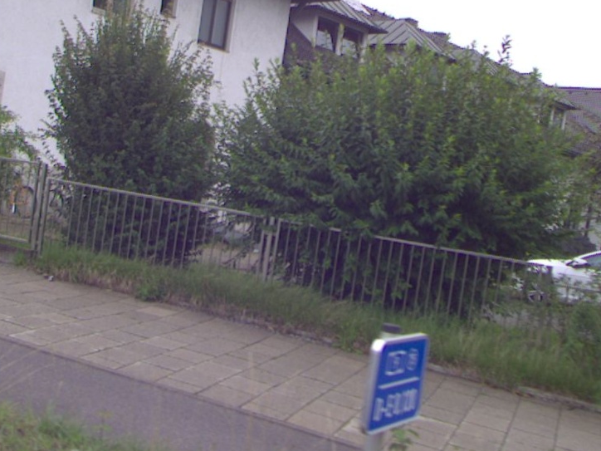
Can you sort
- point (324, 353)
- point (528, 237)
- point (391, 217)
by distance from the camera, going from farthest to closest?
1. point (528, 237)
2. point (391, 217)
3. point (324, 353)

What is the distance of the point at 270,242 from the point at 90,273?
6.95ft

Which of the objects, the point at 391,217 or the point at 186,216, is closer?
the point at 391,217

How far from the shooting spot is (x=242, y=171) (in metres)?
9.85

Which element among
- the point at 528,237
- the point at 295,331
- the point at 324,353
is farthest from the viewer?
the point at 528,237

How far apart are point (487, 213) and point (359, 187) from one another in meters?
1.58

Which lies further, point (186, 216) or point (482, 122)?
point (186, 216)

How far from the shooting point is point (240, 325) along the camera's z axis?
28.1ft

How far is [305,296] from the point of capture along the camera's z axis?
896 centimetres

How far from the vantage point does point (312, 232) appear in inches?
369

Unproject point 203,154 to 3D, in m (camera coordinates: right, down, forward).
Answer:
(-1.32, -0.91, 10.95)

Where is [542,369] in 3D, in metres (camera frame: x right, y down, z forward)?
(2.32, 1.33, 8.08)

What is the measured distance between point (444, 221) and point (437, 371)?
1.72 meters

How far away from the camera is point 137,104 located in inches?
404

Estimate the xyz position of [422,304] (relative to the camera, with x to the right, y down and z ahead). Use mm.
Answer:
(1364, 846, 9331)

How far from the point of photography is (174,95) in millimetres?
10441

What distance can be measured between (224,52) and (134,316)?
1277cm

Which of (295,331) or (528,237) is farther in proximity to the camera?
(528,237)

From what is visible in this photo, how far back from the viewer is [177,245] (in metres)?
10.6

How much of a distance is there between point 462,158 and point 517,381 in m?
2.50

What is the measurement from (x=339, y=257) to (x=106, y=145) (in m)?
3.18

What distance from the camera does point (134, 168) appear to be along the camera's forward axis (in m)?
10.1

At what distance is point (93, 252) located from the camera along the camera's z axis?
9.60 metres
